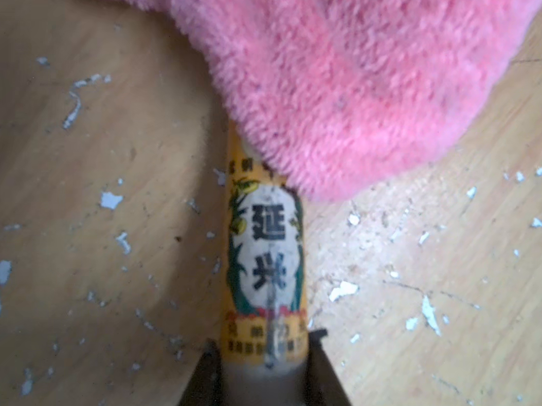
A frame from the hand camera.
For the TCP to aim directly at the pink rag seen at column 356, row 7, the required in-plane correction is 25 millimeters to the right and 83 millimeters up.
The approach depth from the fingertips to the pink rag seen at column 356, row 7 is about 33 millimeters.
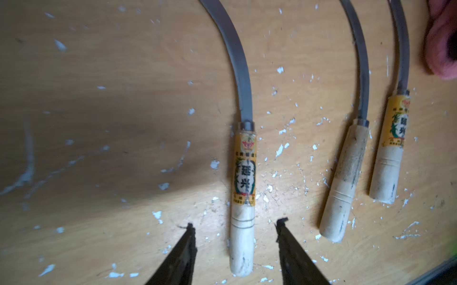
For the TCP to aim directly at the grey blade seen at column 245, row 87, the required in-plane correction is 11 millimeters to the right and 63 millimeters up.
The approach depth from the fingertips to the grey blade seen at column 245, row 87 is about 106 millimeters.
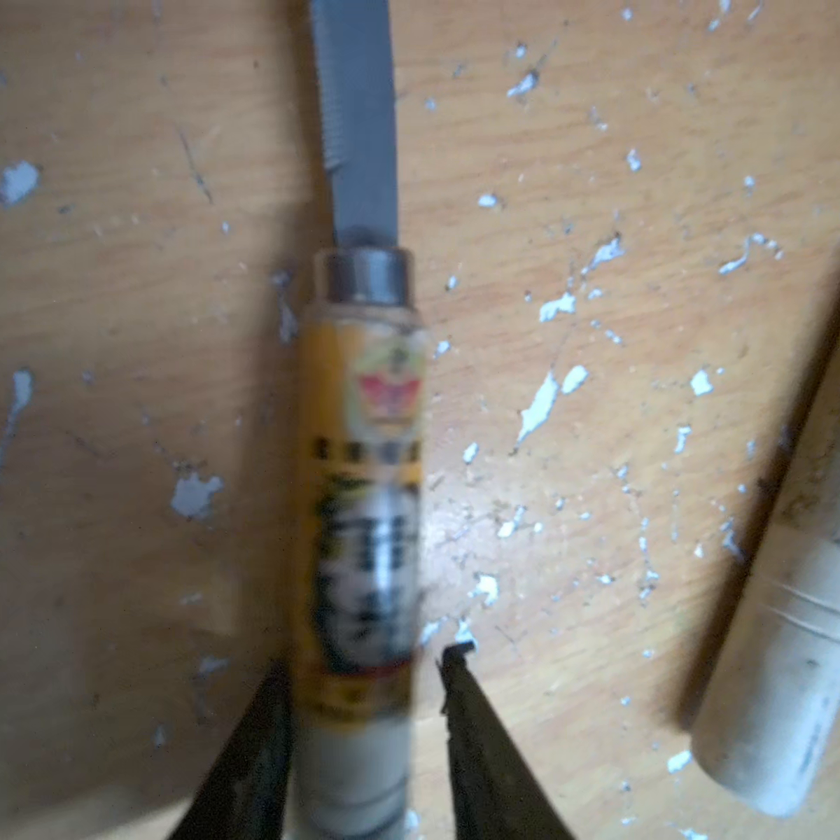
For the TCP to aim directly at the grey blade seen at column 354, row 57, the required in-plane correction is 1 millimeter to the left and 103 millimeters up.
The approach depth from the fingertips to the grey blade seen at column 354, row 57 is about 25 millimeters.
